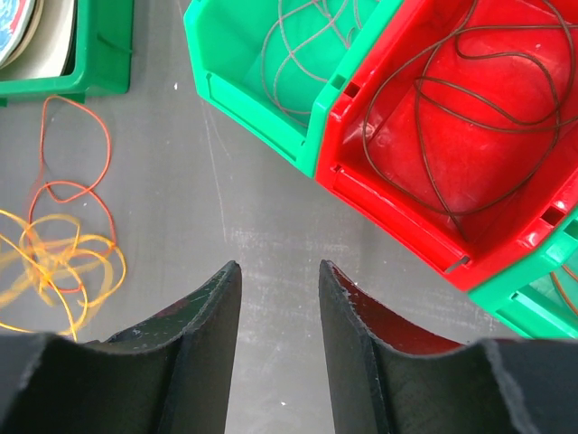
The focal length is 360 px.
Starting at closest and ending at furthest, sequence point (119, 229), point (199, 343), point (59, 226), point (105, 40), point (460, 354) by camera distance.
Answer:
point (460, 354) < point (199, 343) < point (105, 40) < point (119, 229) < point (59, 226)

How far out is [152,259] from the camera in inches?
13.33

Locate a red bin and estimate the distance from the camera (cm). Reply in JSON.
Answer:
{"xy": [406, 231], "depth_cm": 21.6}

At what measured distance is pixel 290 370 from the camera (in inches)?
11.33

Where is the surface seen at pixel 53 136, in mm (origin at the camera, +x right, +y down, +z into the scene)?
(-260, -92, 387)

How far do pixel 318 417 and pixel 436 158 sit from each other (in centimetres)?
21.7

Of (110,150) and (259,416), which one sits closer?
(259,416)

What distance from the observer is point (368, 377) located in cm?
6.2

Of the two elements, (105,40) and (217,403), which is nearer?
(217,403)

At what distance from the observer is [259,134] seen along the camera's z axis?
0.258 metres

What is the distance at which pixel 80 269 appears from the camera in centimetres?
37.3

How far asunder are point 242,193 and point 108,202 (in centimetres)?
15.4

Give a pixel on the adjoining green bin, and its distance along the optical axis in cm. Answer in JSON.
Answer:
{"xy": [237, 86], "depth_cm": 25.4}

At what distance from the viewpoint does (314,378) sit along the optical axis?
28.0cm

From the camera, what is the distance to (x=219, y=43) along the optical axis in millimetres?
253

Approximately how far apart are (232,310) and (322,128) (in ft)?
0.417

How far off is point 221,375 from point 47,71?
0.386m

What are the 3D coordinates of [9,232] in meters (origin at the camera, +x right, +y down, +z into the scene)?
(-0.333, 0.015, 0.416)

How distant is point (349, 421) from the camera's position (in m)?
0.081
